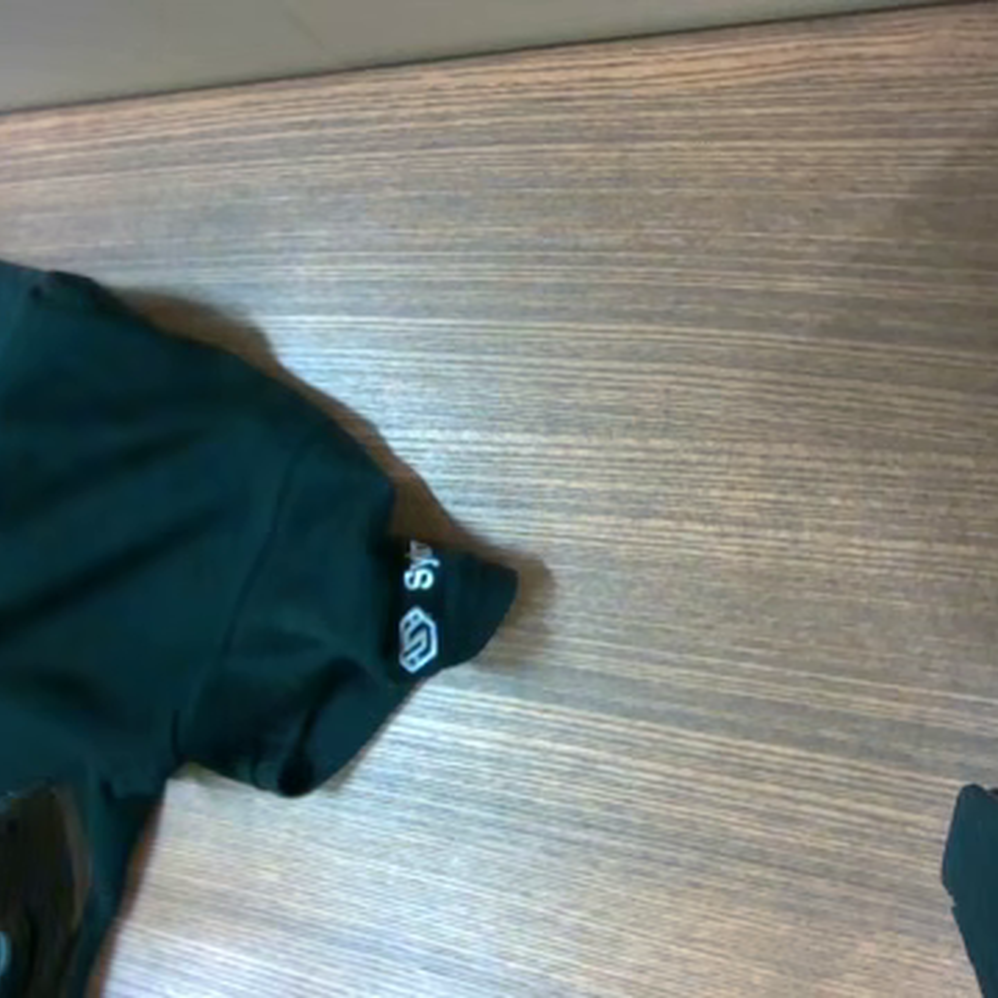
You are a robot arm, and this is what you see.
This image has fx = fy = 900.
If the garment at (34, 569) were slid straight up to the top edge of the photo, would it still be in the right half?
no
Measuring sideways from the garment at (34, 569), which edge of the frame, right or left, could a ruler reach in the shortest distance?
left
